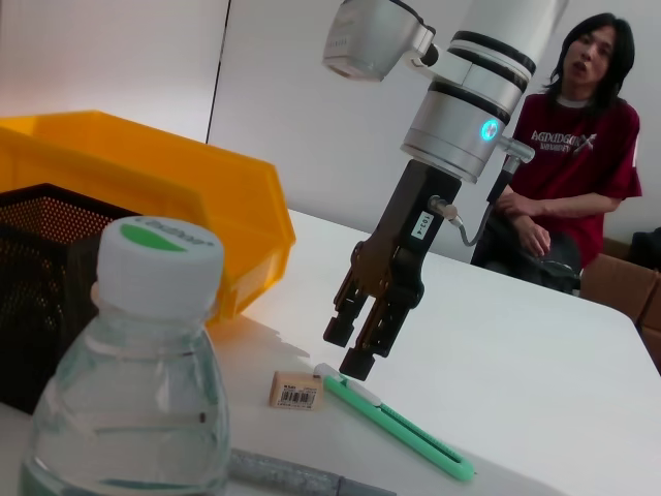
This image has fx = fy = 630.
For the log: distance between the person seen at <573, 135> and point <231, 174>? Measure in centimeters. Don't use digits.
One hundred sixty-eight centimetres.

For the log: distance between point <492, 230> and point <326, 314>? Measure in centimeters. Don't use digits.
One hundred fifty-six centimetres.

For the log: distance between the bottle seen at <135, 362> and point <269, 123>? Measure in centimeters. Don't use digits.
Seventy-five centimetres.

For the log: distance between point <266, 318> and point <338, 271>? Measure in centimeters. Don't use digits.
Seventeen centimetres.

